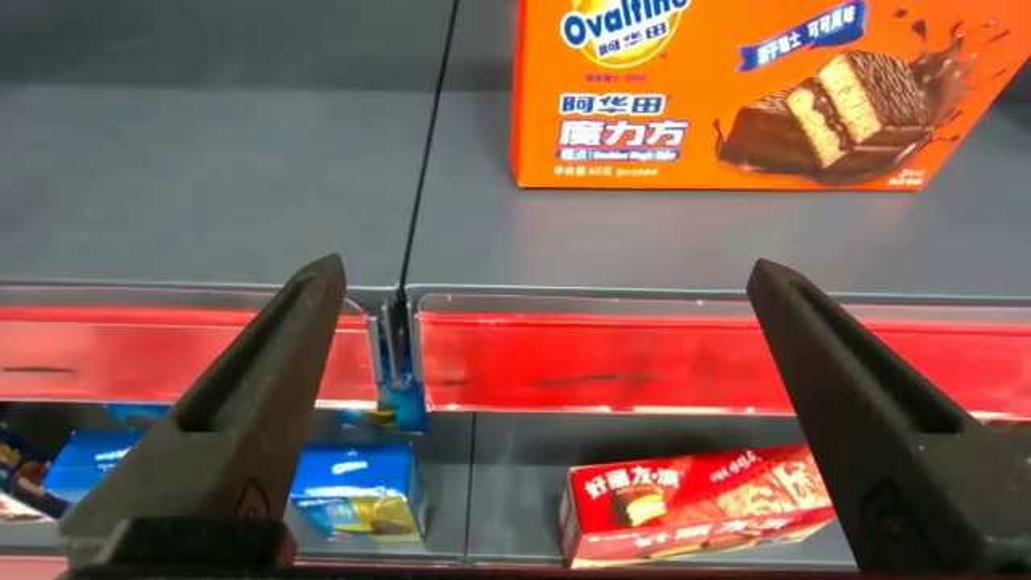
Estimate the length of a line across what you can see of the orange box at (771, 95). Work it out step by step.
Physical size ≈ 18.8 cm
Edges: (514, 95), (996, 95)
Apparent size = 996 - 514 = 482 px
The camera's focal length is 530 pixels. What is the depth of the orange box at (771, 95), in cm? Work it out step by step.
Distance from the camera = focal length * physical size / apparent size = 530 * 18.8 / 482 = 20.7 cm
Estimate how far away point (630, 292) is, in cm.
20.1
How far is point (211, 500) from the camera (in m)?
0.066
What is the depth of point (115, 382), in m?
0.218
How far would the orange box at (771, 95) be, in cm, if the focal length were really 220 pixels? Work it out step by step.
Distance from the camera = focal length * physical size / apparent size = 220 * 18.8 / 482 = 8.6 cm
